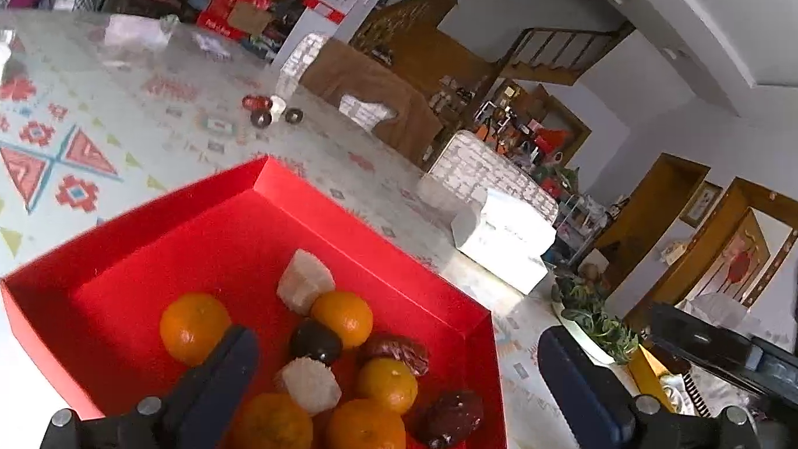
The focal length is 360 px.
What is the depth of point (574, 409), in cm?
7.7
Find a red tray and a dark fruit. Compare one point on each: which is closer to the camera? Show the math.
Red tray: pixel (101, 338), depth ~ 10.9 cm
Dark fruit: pixel (311, 340), depth ~ 17.2 cm
Depths: 10.9 < 17.2
Closer to the camera: red tray
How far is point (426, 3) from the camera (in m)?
3.732
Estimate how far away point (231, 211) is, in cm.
24.1
